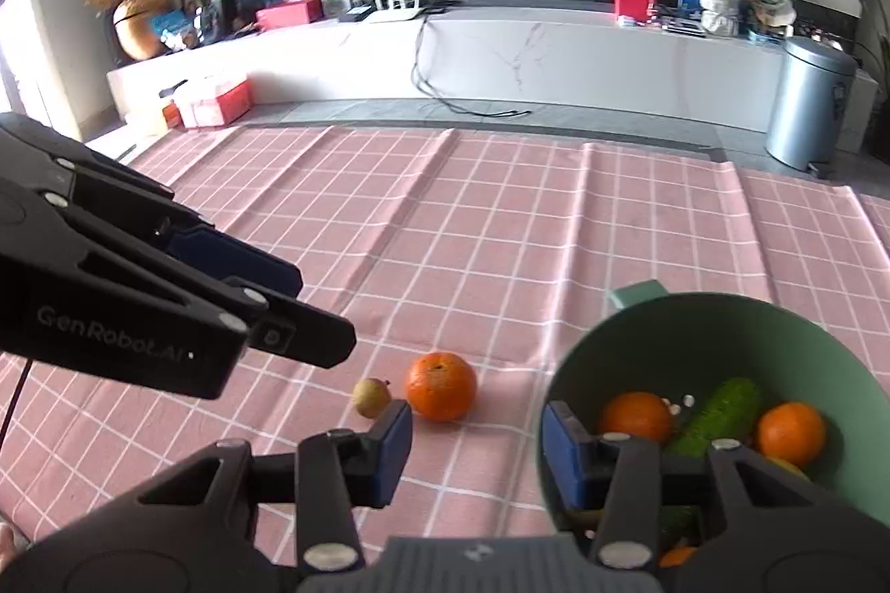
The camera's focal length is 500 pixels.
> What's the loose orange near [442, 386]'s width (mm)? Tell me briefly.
Probably around 44 mm.
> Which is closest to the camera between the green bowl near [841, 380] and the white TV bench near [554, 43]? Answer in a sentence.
The green bowl is closer.
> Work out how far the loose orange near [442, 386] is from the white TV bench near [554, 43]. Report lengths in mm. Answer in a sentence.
It comes to 1562 mm.
